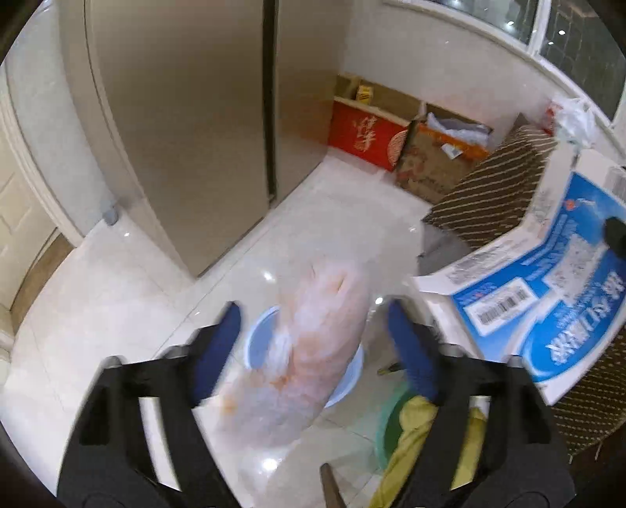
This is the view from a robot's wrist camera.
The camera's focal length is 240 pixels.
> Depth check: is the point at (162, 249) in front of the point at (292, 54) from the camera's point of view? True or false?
False.
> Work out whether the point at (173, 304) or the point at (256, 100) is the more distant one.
point at (173, 304)
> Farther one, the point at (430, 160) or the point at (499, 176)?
point at (430, 160)
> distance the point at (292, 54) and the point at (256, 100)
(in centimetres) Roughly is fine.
19
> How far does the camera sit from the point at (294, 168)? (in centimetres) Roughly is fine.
99
